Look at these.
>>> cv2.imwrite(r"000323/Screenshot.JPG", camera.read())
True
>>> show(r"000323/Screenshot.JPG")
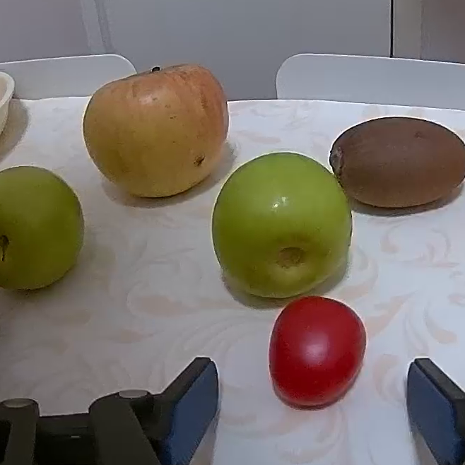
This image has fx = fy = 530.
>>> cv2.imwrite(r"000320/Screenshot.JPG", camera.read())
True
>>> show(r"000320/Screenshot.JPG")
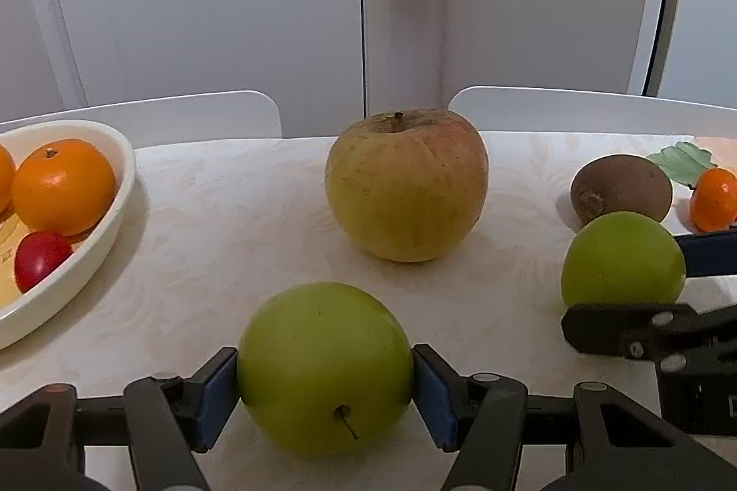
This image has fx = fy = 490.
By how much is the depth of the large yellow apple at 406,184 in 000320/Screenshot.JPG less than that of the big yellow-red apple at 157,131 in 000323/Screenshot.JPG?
1.6 in
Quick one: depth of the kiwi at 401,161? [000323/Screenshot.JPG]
8.9 in
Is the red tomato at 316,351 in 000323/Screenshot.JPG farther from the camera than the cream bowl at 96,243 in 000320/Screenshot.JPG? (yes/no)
No
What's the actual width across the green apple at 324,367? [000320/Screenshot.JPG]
1.9 in
